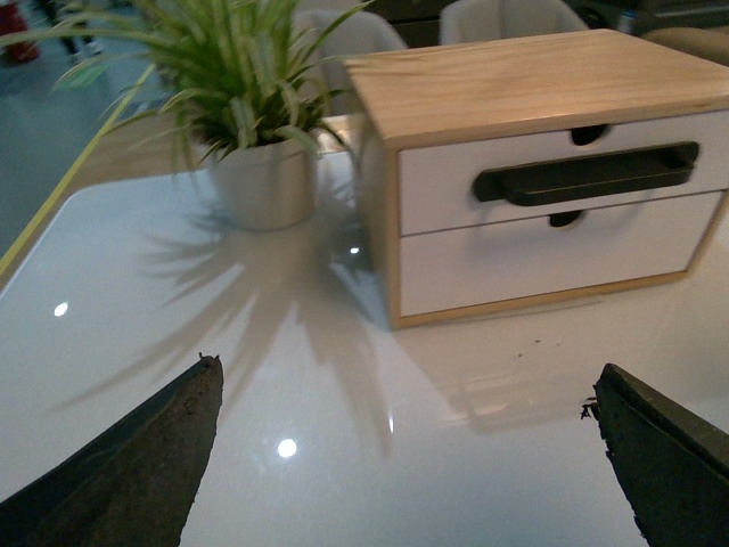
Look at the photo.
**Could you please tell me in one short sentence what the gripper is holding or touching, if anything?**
The gripper is not holding or touching anything.

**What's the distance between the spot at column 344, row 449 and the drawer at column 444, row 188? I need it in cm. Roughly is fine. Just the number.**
23

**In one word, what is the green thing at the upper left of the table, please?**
Plant

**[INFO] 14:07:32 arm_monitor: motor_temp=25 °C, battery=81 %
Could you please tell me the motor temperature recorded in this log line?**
25 °C

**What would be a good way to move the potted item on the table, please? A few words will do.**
Grip the pot, not the leaves.

